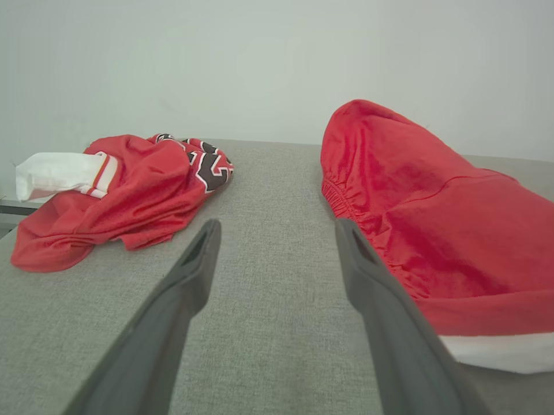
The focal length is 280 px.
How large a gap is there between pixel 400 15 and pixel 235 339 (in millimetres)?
614

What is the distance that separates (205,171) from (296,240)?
0.120 metres

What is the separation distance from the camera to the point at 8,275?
0.231 m

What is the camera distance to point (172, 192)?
0.273 metres

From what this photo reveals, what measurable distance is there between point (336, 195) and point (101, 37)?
2.022 feet

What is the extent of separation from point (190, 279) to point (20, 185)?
307 mm

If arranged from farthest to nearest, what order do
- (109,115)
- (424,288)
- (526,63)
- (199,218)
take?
(109,115), (526,63), (199,218), (424,288)

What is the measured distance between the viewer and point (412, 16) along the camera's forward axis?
518 mm

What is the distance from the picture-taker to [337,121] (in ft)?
1.029

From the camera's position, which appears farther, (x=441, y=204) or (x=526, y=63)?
(x=526, y=63)

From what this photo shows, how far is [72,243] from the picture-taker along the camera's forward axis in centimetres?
23.3

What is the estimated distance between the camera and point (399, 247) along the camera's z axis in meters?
0.232

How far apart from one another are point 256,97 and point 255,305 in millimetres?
511

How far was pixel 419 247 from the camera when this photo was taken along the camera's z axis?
0.224 m

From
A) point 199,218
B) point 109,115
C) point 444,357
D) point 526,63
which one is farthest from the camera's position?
point 109,115

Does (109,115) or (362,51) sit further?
(109,115)

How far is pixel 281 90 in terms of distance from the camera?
1.964 ft

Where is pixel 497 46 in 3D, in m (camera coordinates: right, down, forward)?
(0.424, -0.310, 0.529)

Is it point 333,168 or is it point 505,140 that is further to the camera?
point 505,140

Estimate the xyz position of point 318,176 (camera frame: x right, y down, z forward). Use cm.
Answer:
(5.4, -4.0, 35.7)

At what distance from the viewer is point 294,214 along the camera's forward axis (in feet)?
0.941

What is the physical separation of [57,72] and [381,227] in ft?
2.483

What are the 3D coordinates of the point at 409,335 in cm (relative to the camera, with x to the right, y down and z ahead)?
(3.1, 3.0, 6.4)
